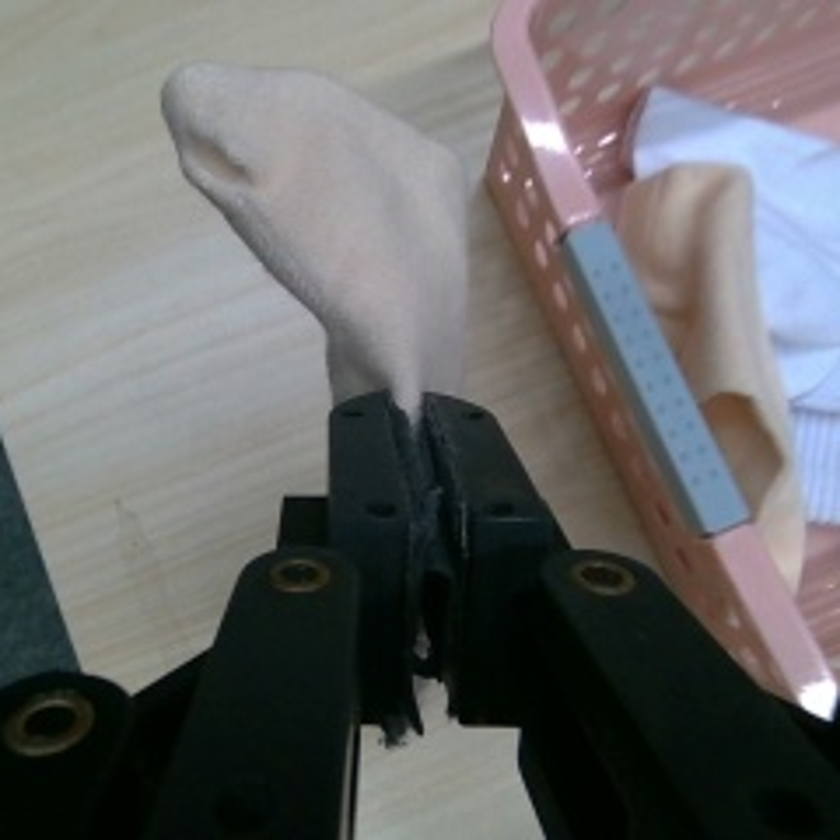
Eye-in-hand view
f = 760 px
Prompt: Give me the depth of the beige sock at (x=337, y=190). Tell me briefly.
Response: About 5 inches from the camera.

Prompt: Length of the beige sock at (x=337, y=190) (longest side)? Tell me briefly.
Response: 3 inches or so.

